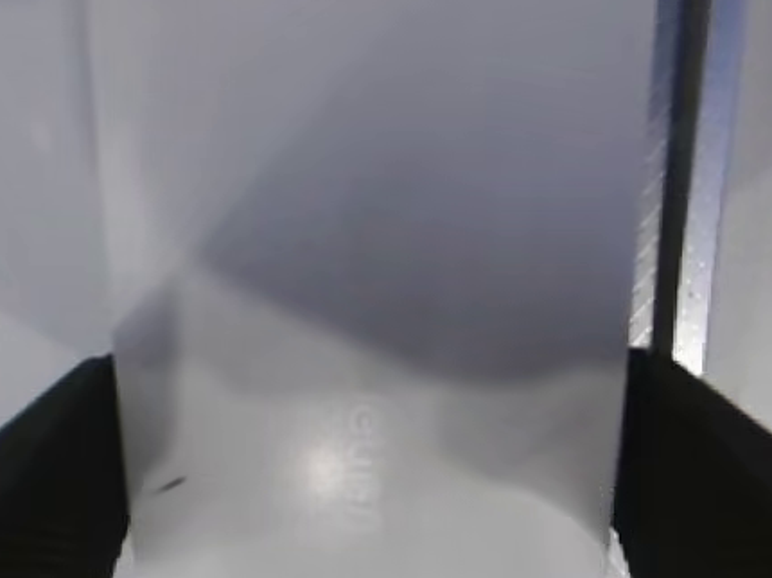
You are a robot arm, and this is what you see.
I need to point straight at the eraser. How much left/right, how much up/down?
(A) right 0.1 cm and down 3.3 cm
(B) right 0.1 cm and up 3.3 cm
B
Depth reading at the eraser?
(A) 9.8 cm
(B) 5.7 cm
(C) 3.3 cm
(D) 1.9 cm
A
